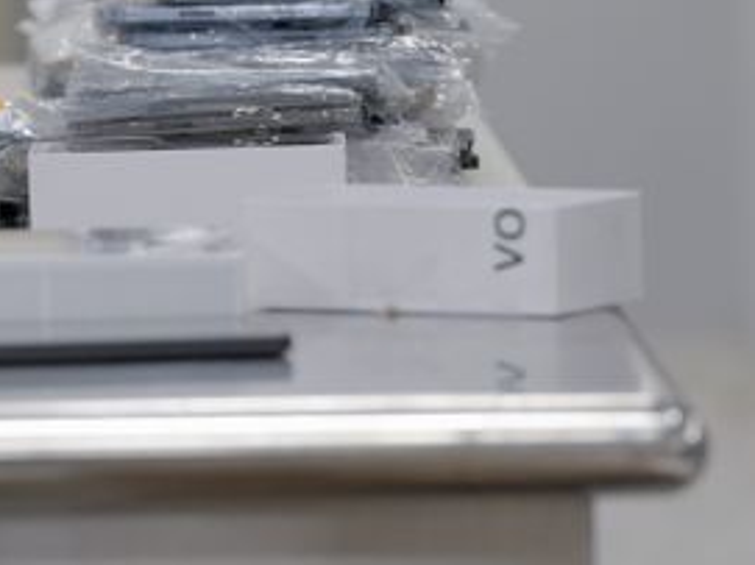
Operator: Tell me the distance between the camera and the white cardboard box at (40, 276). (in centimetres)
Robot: 162 cm
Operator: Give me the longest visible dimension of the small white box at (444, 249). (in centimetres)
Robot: 16 cm
